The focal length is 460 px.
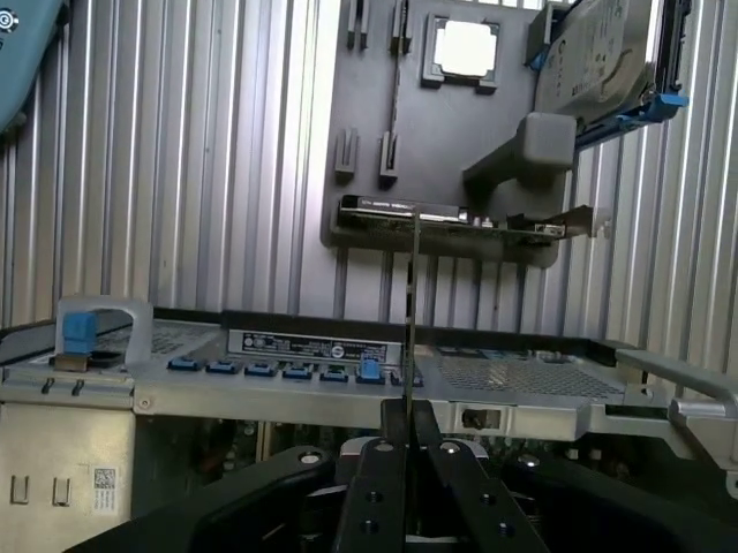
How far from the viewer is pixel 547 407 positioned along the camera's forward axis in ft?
0.769

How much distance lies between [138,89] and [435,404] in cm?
34.9

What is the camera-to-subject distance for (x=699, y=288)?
0.413 metres

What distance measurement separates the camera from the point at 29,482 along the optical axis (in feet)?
0.733

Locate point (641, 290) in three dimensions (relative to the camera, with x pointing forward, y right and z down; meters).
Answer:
(0.407, 0.247, 0.008)

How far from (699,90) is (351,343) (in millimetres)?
385

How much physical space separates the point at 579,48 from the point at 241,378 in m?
0.310

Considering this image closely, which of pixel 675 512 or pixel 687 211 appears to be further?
pixel 687 211

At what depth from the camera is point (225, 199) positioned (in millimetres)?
383

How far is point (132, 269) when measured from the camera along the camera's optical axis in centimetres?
38.1

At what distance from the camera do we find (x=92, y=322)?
0.754ft

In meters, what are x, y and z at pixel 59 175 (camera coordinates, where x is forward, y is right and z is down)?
(0.374, -0.257, -0.089)

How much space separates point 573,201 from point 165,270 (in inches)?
14.20

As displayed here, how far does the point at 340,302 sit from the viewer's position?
393 mm

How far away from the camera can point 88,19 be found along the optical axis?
0.371 meters

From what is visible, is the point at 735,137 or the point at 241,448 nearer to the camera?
the point at 241,448

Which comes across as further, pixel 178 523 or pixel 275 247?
pixel 275 247

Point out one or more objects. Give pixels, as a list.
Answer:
- ram (411, 323)
